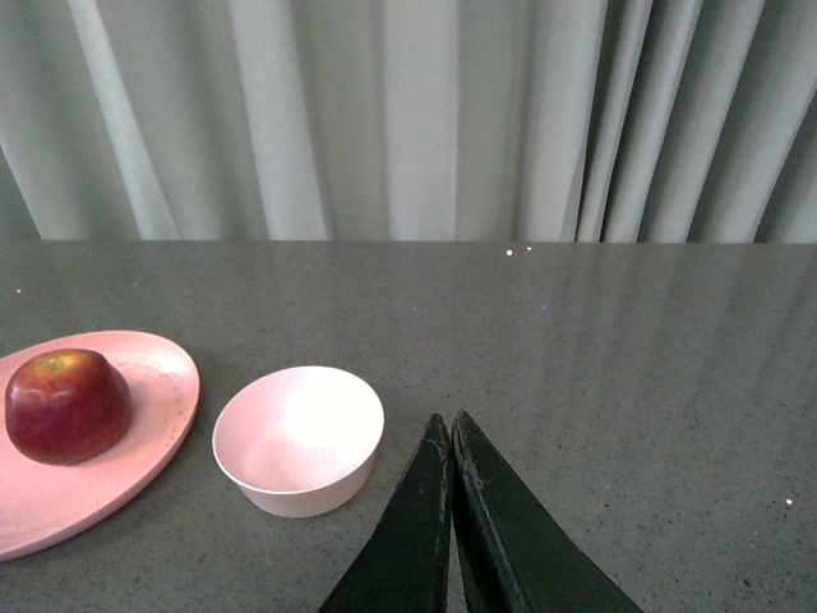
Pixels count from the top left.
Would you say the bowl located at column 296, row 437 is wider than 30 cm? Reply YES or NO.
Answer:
NO
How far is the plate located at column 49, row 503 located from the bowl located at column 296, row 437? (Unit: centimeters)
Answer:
18 cm
